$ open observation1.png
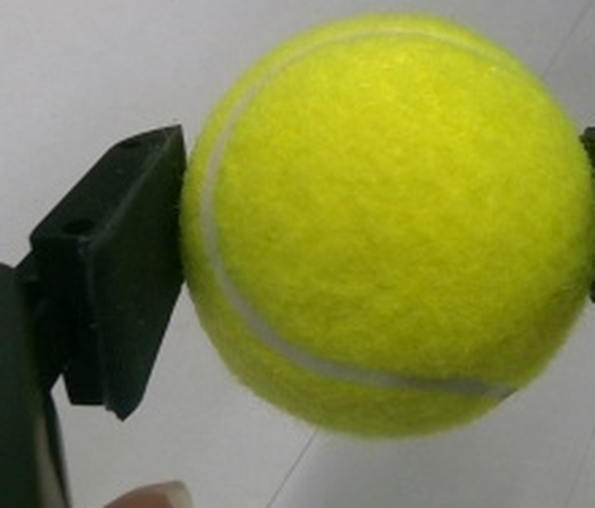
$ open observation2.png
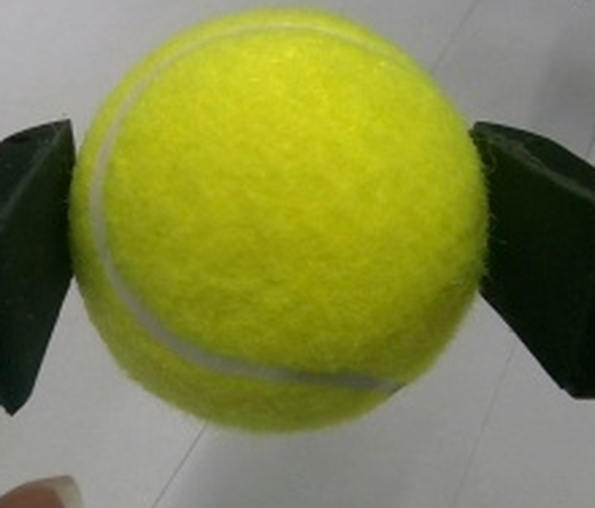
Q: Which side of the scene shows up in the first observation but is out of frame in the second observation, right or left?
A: left
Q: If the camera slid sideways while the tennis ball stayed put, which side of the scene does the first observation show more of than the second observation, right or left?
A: left
